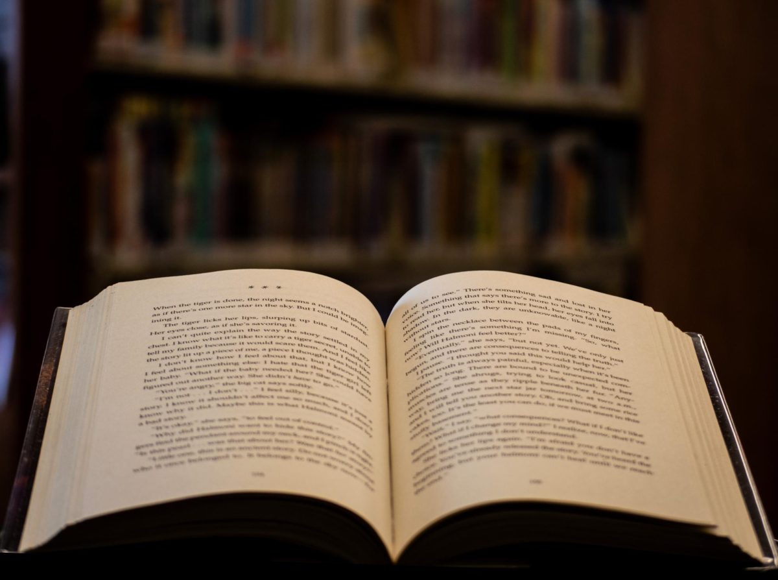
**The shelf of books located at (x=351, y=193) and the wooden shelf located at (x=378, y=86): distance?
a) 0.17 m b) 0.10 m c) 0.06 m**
a

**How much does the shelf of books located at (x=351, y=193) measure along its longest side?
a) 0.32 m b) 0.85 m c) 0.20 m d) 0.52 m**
b

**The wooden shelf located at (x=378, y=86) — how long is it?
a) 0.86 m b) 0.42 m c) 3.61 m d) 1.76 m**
a

